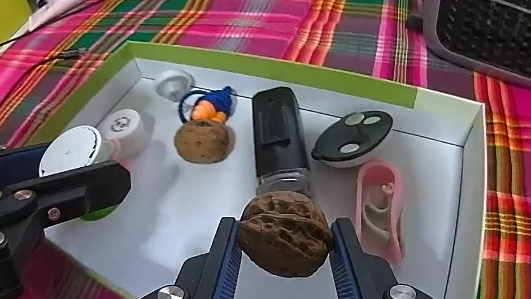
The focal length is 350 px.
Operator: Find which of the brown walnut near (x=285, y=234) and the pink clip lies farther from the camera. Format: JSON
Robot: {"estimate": "pink clip"}
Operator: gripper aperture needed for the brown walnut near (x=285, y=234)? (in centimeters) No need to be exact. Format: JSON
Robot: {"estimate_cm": 3}
